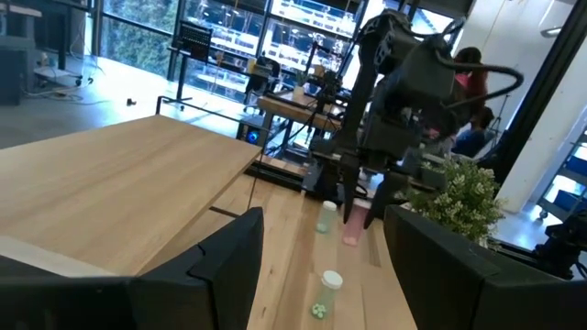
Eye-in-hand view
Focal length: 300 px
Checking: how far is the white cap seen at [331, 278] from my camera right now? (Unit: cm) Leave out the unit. 38.7
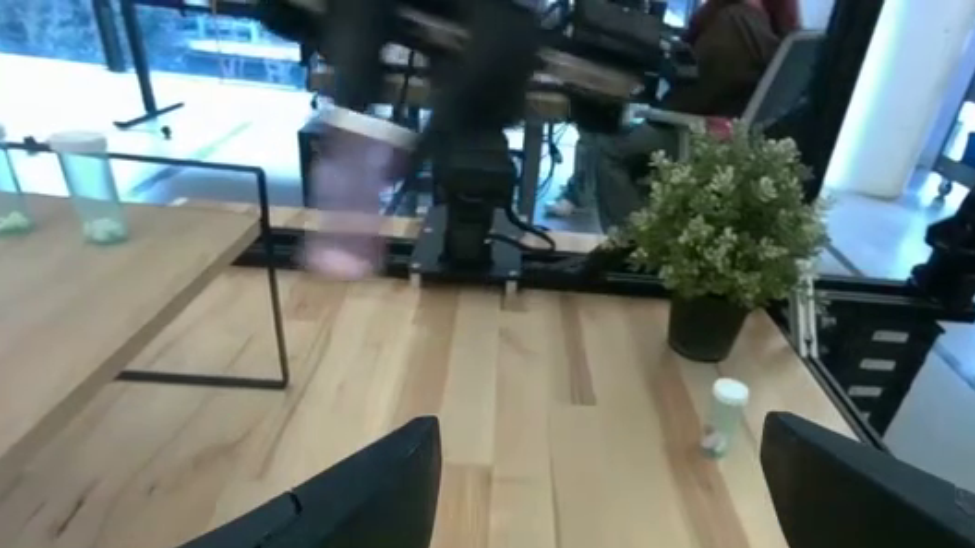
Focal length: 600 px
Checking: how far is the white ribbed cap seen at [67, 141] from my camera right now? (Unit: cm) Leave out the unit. 32.8
